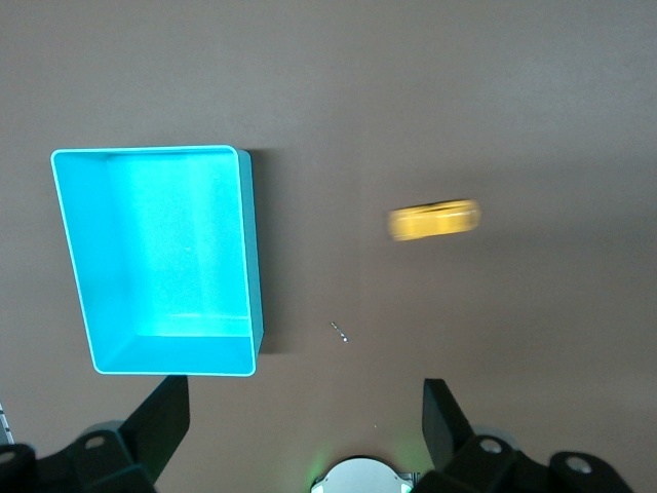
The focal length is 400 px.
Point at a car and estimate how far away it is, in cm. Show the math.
Location: (433, 220)
Endpoints: (389, 227), (481, 212)
Span in pixels = √((481 - 389)² + (227 - 212)²) = 93 px
Actual span ≈ 12.9 cm
Depth = focal length · actual span / span in pixels = 400 · 12.9 / 93 = 55.5 cm
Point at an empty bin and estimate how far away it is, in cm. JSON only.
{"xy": [252, 248], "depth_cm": 53.8}
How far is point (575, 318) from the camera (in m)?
0.589
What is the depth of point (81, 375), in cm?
63.6
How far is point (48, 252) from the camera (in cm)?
58.3
